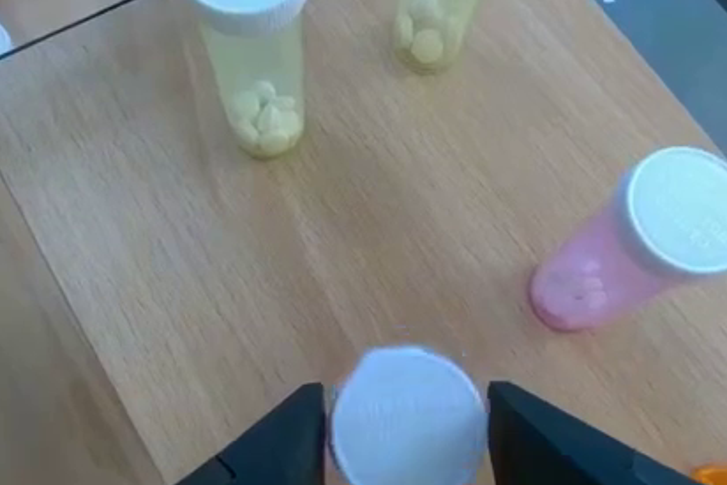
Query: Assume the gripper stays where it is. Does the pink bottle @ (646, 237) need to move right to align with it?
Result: Nope
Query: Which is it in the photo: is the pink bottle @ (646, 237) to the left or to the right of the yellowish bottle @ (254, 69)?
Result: right
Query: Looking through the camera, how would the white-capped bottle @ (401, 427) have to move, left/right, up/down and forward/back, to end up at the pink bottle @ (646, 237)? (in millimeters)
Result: 46 to the right, then 33 up, then 9 forward
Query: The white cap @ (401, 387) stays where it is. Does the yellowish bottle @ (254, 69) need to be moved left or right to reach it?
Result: right
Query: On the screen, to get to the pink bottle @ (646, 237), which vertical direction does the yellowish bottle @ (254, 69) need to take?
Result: down
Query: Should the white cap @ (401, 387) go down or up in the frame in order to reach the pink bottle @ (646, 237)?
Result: up
